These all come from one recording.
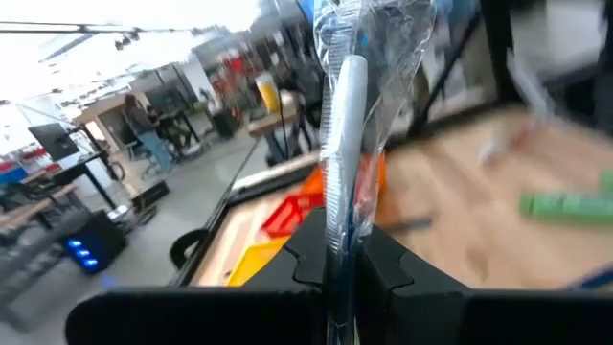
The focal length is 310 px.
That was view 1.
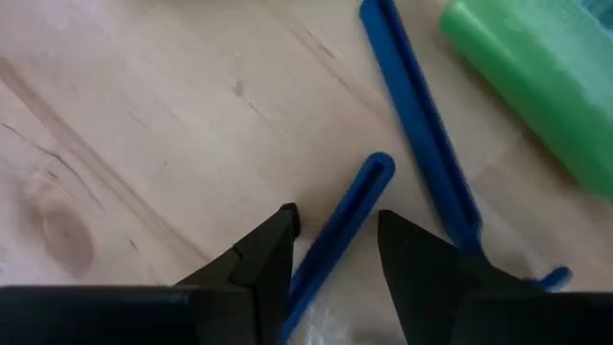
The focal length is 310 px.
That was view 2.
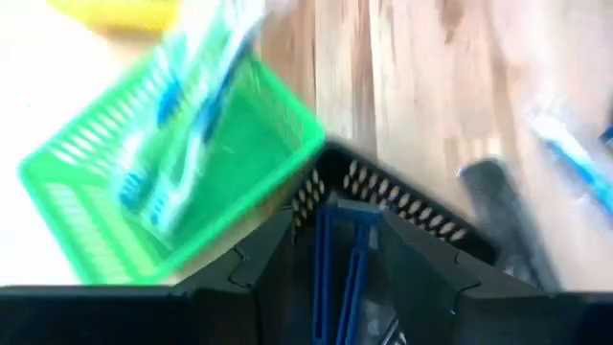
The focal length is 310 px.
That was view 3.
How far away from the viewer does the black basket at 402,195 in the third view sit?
0.18 metres

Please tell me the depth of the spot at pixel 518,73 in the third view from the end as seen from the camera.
0.65 metres

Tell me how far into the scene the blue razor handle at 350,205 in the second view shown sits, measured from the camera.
0.10 metres

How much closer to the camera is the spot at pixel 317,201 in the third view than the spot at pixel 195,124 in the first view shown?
5.04 metres

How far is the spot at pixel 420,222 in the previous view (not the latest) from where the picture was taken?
0.11 metres

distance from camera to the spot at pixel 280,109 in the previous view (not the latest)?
0.11 metres

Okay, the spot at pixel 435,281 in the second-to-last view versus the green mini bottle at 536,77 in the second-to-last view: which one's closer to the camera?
the spot at pixel 435,281 in the second-to-last view

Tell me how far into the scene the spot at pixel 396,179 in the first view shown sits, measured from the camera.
0.63 metres

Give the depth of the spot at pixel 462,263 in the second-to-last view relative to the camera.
0.07 metres

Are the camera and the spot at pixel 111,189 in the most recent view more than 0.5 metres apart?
no

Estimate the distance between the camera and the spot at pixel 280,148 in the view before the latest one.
0.11 metres

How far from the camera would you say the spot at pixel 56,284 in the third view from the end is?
3.42 metres

